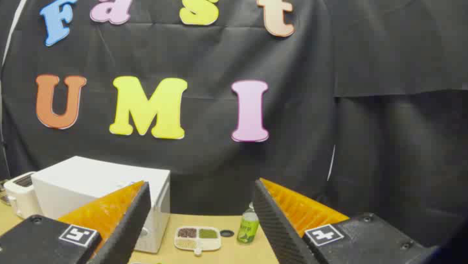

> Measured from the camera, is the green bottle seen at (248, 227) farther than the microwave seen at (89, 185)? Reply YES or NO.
YES
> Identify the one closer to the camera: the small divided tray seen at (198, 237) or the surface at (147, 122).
Between the small divided tray seen at (198, 237) and the surface at (147, 122), the one closer to the camera is the small divided tray seen at (198, 237).
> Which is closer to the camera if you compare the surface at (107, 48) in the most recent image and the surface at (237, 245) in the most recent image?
Of the surface at (107, 48) in the most recent image and the surface at (237, 245) in the most recent image, the lower depth value goes to the surface at (237, 245) in the most recent image.
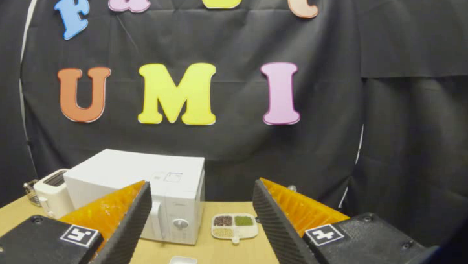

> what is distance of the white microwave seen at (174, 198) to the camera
Measured from the camera, the white microwave seen at (174, 198) is 0.493 m away.
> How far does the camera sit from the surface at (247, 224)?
The scene depth at the surface at (247, 224) is 0.696 m.
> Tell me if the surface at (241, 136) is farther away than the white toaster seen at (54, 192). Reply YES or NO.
YES
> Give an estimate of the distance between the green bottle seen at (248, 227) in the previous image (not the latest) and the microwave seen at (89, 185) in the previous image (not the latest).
The straight-line distance between the green bottle seen at (248, 227) in the previous image (not the latest) and the microwave seen at (89, 185) in the previous image (not the latest) is 0.520 m.
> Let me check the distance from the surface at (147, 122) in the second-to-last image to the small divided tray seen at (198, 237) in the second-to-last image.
The straight-line distance between the surface at (147, 122) in the second-to-last image and the small divided tray seen at (198, 237) in the second-to-last image is 0.596 m.
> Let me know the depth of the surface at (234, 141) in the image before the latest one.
The estimated depth of the surface at (234, 141) in the image before the latest one from the camera is 0.931 m.
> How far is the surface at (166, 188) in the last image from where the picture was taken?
The range from the camera to the surface at (166, 188) in the last image is 0.526 m.
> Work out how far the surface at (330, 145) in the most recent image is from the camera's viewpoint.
The surface at (330, 145) in the most recent image is at a depth of 0.953 m.
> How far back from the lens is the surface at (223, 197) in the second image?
Seen from the camera, the surface at (223, 197) in the second image lies at a depth of 0.987 m.
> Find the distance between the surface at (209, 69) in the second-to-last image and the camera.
The z-distance from the camera to the surface at (209, 69) in the second-to-last image is 0.888 m.
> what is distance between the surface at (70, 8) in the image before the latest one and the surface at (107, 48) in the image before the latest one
The real-world distance between the surface at (70, 8) in the image before the latest one and the surface at (107, 48) in the image before the latest one is approximately 0.405 m.
